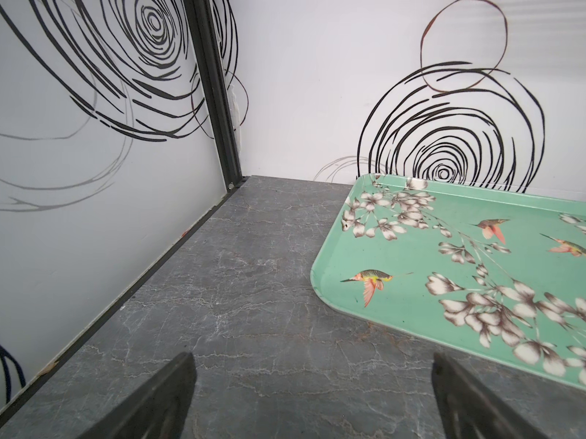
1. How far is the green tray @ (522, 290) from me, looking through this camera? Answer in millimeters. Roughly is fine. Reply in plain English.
From the viewpoint of this photo, the green tray is 262 mm away.
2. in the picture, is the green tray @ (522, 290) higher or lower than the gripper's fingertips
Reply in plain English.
The green tray @ (522, 290) is higher in the picture.
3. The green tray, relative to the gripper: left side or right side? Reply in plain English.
To line up with the green tray, the gripper must shift right.
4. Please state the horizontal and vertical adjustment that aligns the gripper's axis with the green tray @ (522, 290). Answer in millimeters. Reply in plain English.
In the gripper's frame, pointing the fingers straight at the green tray @ (522, 290) calls for a shift of 223 mm to the right and 91 mm down.
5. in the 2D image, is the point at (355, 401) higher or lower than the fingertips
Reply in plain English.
The point at (355, 401) is lower in the 2D image.
